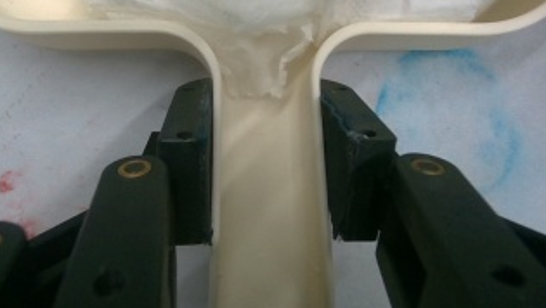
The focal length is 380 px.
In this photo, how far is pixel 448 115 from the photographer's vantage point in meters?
0.118

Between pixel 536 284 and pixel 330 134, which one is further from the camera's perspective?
pixel 330 134

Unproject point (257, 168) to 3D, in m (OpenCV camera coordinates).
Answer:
(-0.004, 0.004, 0.098)

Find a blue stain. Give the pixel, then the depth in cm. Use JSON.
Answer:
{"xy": [449, 116], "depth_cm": 11.8}

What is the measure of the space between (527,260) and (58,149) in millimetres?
108

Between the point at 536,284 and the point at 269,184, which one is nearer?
the point at 536,284

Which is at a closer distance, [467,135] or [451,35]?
[451,35]

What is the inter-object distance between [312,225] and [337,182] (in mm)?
18

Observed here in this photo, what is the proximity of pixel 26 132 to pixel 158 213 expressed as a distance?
69 millimetres

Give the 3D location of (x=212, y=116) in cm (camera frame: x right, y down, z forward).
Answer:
(-1.4, -0.8, 8.3)

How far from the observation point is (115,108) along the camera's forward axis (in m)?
0.105

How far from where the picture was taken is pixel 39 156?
0.333 feet

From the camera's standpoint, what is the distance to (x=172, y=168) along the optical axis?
2.79 inches

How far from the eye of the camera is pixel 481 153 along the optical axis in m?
0.119

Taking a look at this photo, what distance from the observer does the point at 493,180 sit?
4.68 inches

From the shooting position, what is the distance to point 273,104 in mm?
99

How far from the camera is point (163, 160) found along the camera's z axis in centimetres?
7.0

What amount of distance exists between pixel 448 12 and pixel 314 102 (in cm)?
4.2
